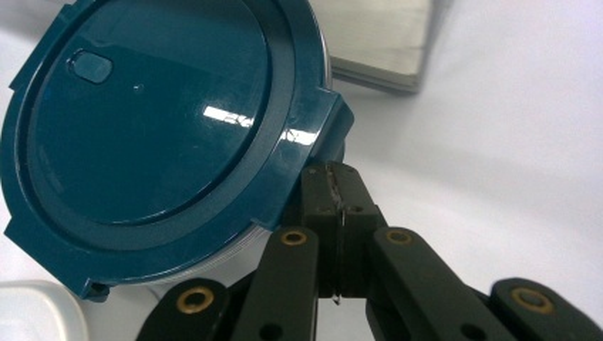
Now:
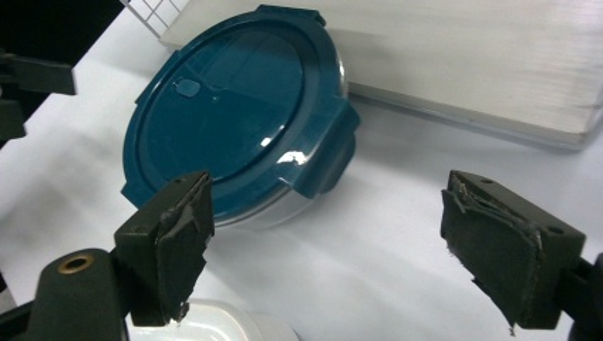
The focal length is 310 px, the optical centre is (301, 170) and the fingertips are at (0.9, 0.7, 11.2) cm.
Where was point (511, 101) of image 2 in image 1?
[358, 44]
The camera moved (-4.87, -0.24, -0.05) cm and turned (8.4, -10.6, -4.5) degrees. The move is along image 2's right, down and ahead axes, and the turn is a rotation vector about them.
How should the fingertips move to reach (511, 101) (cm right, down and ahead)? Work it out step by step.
Same point in image 1: (358, 44)
Lens distortion: small
With the camera's turn undone = (358, 44) rotated by (-8.4, 10.6, 4.5) degrees = (424, 96)
Disparity in x = 424 - 511 = -87 px
Pixels from centre = 424 - 301 = 123 px
Depth = (focal length · move right - pixels from centre · move ahead) / disparity = (310 · (-4.87) - 123 · (-0.05)) / (-87) = (-1509.7 - (-6.15)) / (-87) = -1503.55 / (-87) = 17.3 cm
Right of the camera ≈ 11.9 cm
Down from the camera ≈ -3.8 cm
From the fingertips = (right, down, depth) - fingertips = (11.9, -3.8, 17.3) - (0.9, 0.7, 11.2) = (11.0, -4.5, 6.1) cm
Between the fingers? no
